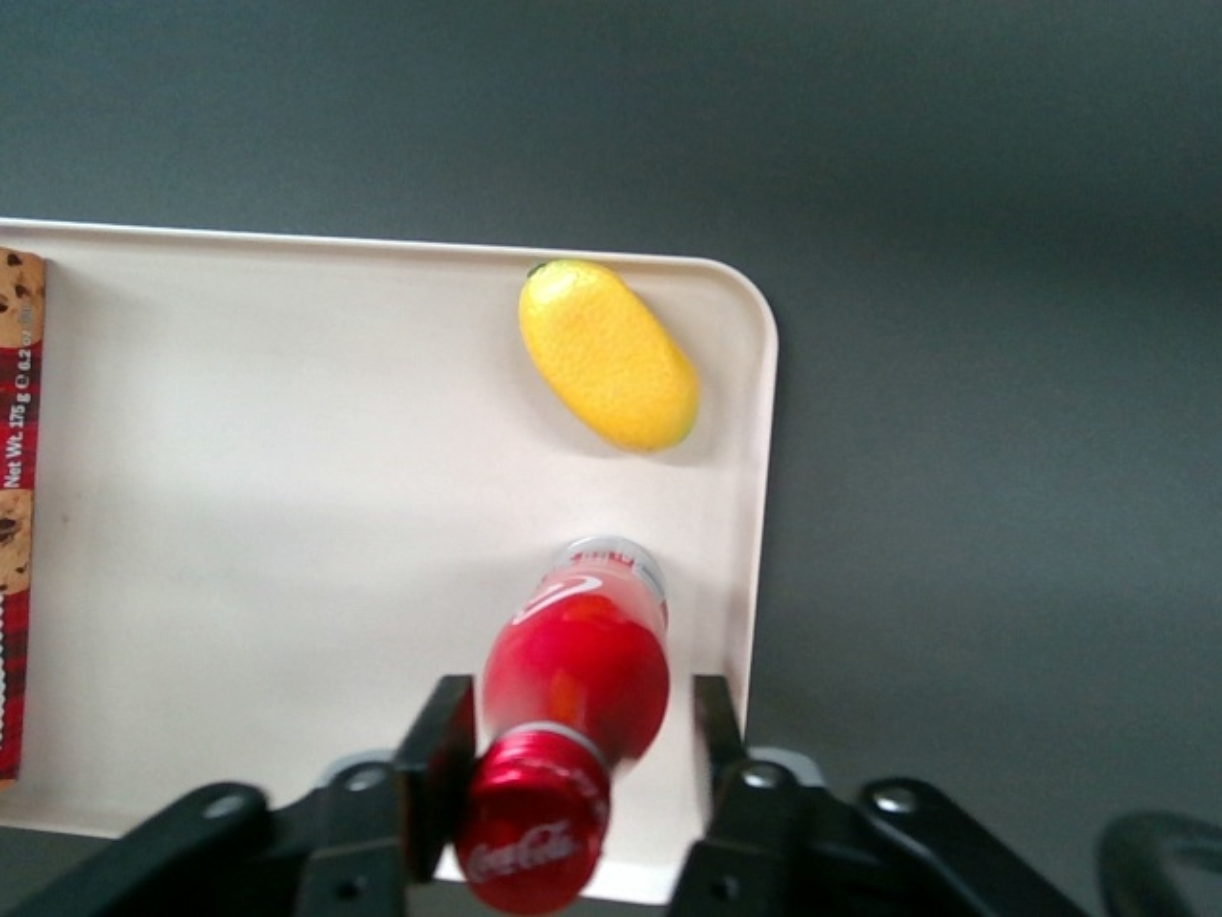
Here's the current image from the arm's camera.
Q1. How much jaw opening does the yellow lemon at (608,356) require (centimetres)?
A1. 4.6 centimetres, roughly.

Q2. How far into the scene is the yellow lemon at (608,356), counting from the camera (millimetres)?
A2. Its depth is about 263 millimetres.

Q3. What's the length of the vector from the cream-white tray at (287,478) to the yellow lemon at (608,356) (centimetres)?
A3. approx 15.9 centimetres

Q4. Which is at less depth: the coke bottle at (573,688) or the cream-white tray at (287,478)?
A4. Pretty sure it's the coke bottle.

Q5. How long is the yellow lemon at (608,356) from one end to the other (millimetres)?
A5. 83 millimetres end to end.

